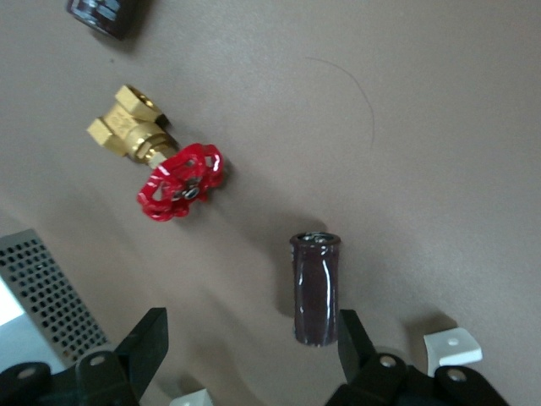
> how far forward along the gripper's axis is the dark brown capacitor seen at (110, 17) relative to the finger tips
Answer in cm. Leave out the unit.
1.8
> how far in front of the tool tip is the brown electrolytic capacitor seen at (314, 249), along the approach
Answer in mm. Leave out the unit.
22
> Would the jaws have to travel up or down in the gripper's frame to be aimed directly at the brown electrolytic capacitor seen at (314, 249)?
up
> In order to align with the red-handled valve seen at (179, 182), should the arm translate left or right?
left
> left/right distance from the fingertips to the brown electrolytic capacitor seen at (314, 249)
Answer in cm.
3.4 to the right
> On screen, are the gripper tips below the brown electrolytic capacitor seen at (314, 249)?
yes
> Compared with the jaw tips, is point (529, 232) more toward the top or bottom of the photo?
top
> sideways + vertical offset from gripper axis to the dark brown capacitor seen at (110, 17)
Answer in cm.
7.4 to the left, then 15.9 up
